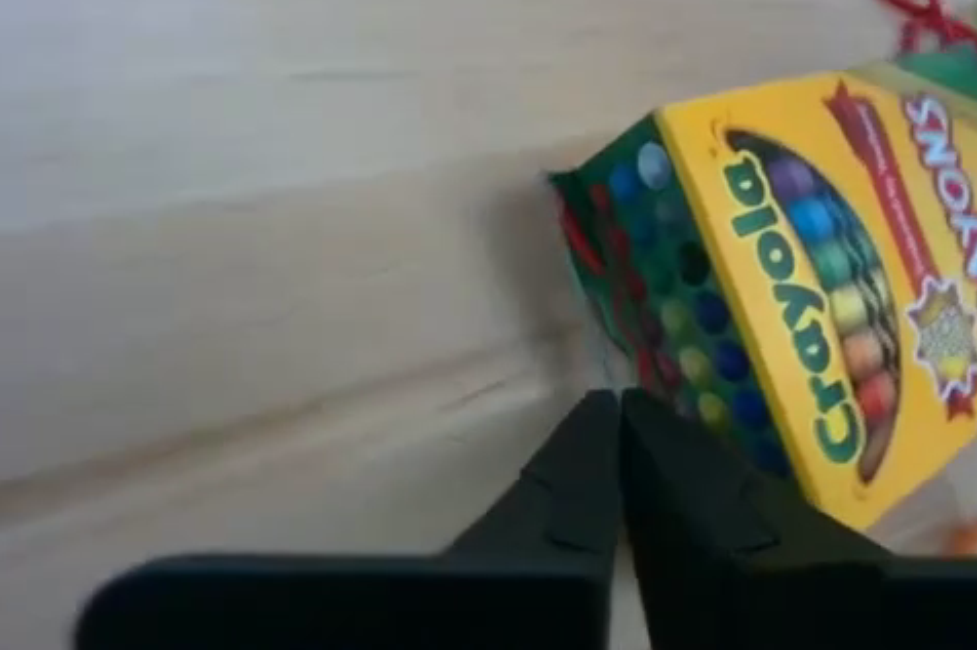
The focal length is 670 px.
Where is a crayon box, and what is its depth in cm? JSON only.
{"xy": [824, 271], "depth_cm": 10.6}
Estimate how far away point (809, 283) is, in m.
0.104
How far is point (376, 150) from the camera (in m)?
0.108
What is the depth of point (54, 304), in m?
0.085
